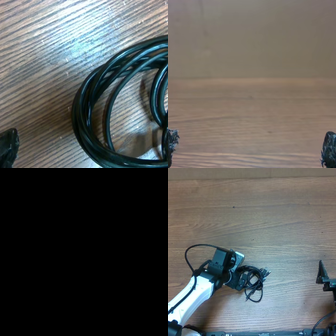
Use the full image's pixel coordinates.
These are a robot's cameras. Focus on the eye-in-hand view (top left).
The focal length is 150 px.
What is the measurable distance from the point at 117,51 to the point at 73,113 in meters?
0.06

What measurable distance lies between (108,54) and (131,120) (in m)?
0.06

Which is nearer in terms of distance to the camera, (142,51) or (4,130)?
(142,51)

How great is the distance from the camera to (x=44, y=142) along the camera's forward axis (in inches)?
4.80

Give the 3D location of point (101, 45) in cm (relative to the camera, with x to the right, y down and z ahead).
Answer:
(1.4, -3.1, 12.1)

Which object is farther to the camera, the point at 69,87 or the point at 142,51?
the point at 69,87

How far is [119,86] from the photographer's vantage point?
113 millimetres

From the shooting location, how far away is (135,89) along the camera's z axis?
12.3cm

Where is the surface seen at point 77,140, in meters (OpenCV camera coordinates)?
(-0.004, 0.041, 0.111)

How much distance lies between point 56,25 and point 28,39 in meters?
0.02

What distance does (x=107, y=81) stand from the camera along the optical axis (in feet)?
0.36

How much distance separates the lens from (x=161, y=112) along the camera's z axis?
0.11 m

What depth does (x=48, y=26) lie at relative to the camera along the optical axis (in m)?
0.12

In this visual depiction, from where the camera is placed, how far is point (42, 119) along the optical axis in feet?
0.40

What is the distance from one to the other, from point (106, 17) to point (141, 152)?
116 mm

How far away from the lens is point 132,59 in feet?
0.34
